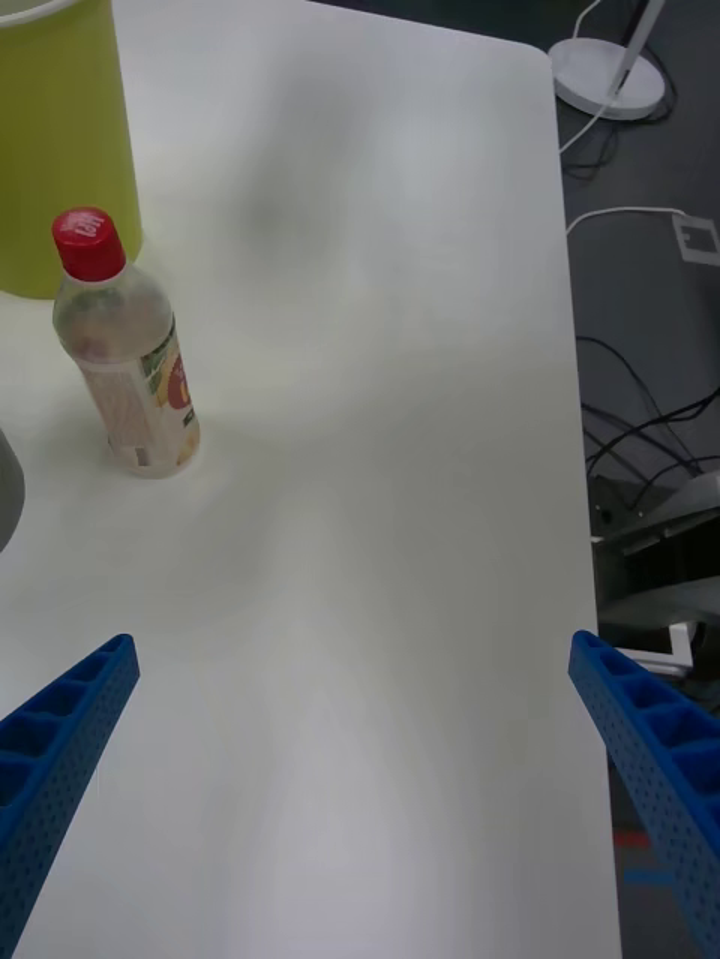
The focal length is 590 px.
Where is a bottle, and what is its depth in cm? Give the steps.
Pixel: (120, 331)
Edge pixels: (77, 362), (173, 316)
Span in pixels = √((173 - 77)² + (362 - 316)²) = 106 px
Physical span ≈ 6.1 cm
Distance from the camera = focal length · physical span / span in pixels = 590 · 6.1 / 106 = 34.0 cm
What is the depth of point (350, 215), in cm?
63.7
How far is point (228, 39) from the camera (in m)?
0.773
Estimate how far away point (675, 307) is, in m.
1.709
